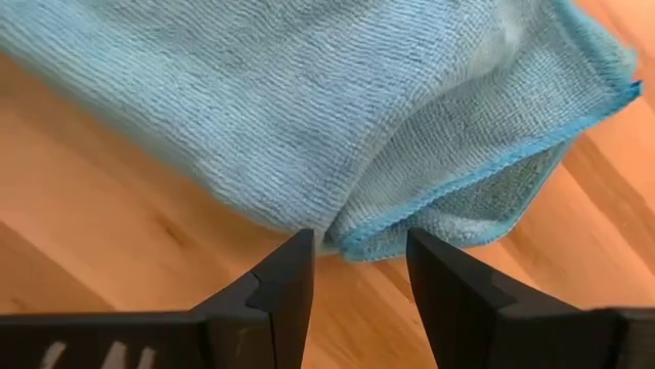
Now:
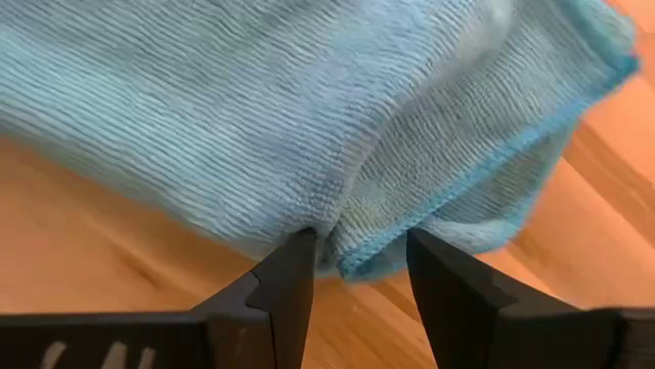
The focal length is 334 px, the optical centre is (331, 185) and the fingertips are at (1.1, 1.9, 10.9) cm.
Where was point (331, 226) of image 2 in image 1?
[339, 209]
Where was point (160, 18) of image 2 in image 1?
[209, 8]
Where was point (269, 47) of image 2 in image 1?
[302, 42]
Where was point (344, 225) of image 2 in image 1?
[347, 208]
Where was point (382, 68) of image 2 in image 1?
[403, 73]
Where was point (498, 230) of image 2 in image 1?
[495, 225]
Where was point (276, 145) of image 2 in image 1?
[301, 131]
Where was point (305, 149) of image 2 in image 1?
[327, 137]
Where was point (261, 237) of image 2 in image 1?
[277, 211]
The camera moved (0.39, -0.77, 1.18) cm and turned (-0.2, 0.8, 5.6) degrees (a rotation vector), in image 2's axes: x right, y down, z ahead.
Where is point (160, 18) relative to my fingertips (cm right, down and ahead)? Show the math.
In image 1: (209, 8)
Lens distortion: small
With the camera's turn undone = (209, 8) rotated by (0.2, -0.8, -5.6) degrees = (187, 19)
Parallax in x = 187 − 160 = 27 px
Pixels from centre = 187 − 331 = -144 px
Depth = (focal length × move right − pixels from centre × move ahead) / parallax = (334 × 0.39 − (-144) × 1.18) / 27 = (130.26 − (-169.92)) / 27 = 300.18 / 27 = 11.1 cm
Right of the camera = (x − centre x) × depth / focal length = (160 − 331) × 11.1 / 334 = -5.7 cm
Down from the camera = (y − centre y) × depth / focal length = (18 − 185) × 11.1 / 334 = -5.5 cm
Offset = (right, down, depth) − fingertips = (-5.7, -5.5, 11.1) − (1.1, 1.9, 10.9) = (-6.8, -7.4, 0.2) cm
If I closed now, would that point be between the fingertips? no
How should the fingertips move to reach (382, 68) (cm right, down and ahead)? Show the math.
In image 1: (403, 73)
Lens distortion: small
With the camera's turn undone = (403, 73) rotated by (0.2, -0.8, -5.6) degrees = (387, 66)
Parallax in x = 387 − 382 = 5 px, too small to triangulate
Estimated depth ≈ 10.5 cm
Right of the camera = (x − centre x) × depth / focal length = (382 − 331) × 10.5 / 334 = 1.6 cm
Down from the camera = (y − centre y) × depth / focal length = (68 − 185) × 10.5 / 334 = -3.7 cm
Offset = (right, down, depth) − fingertips = (1.6, -3.7, 10.5) − (1.1, 1.9, 10.9) = (0.5, -5.6, -0.4) cm
If I closed now, would that point be between the fingertips? no
